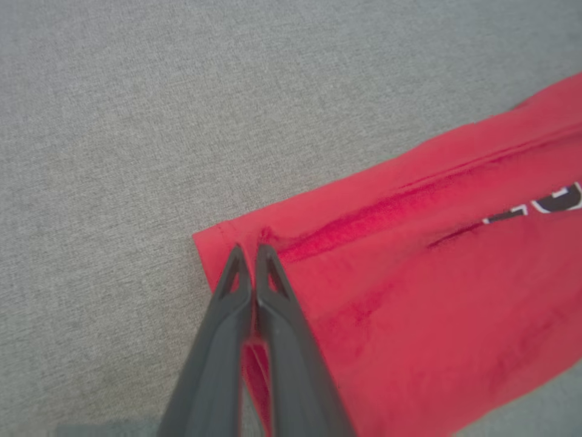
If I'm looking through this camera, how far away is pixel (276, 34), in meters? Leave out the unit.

0.189

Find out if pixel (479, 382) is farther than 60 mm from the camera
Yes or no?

yes

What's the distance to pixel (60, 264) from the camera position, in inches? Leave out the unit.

4.9

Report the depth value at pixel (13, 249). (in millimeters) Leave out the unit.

124

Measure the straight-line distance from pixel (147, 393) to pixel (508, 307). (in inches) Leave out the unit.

7.1

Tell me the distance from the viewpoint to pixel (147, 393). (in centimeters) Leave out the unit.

11.8

